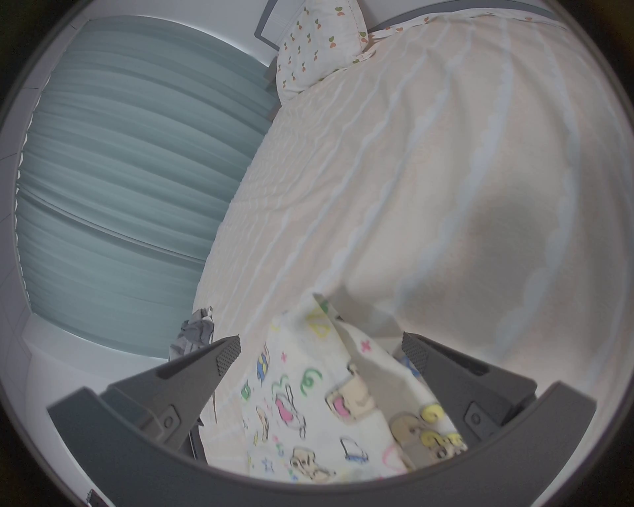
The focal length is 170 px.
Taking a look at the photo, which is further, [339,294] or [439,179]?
[339,294]

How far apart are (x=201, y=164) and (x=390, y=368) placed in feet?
4.907

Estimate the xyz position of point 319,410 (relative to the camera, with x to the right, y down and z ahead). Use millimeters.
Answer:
(2, 99, 85)

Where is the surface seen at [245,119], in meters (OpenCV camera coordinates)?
(-0.548, -1.026, 1.039)

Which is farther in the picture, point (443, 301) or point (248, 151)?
point (248, 151)

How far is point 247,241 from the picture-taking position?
44.1 centimetres

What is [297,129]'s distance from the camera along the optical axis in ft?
1.442

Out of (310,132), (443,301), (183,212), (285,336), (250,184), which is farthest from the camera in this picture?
(183,212)

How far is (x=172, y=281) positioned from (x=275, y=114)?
165.9 centimetres

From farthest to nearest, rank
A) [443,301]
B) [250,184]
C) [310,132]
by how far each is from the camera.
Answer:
1. [250,184]
2. [310,132]
3. [443,301]

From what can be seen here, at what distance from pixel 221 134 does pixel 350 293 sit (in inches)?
56.66

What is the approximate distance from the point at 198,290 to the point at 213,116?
1290mm

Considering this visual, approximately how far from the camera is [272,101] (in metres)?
1.073

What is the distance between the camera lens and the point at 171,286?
127.9cm

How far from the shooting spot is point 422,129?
0.135 m

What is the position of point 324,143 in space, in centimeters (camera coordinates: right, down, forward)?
(1.4, -20.7, 28.7)

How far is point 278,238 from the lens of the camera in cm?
30.1

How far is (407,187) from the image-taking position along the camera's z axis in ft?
0.456

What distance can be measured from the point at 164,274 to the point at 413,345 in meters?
1.809

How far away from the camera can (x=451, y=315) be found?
91mm

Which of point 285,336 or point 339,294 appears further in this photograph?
point 339,294

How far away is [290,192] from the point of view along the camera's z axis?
324 mm

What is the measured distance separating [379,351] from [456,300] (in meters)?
0.061
